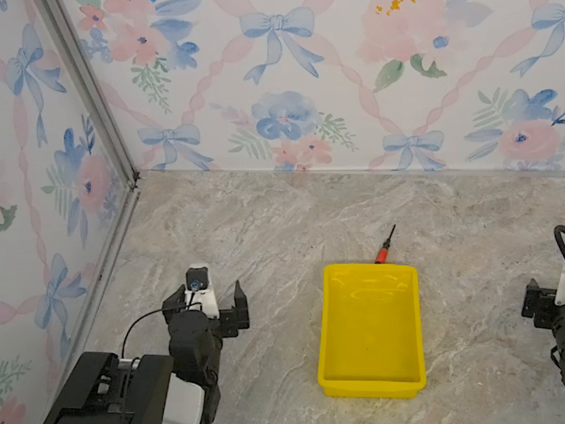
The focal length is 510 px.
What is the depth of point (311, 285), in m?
1.037
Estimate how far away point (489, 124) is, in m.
1.155
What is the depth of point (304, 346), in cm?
95.2
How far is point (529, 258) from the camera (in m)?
1.079
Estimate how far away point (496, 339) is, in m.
0.960
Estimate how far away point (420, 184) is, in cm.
121.3
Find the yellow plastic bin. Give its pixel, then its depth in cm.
(371, 340), 95.5 cm
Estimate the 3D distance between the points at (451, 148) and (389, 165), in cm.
15.4
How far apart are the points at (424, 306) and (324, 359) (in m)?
0.250
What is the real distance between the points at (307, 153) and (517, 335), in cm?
61.9
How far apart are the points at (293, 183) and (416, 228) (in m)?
0.312
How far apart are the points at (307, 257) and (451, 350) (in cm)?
34.9
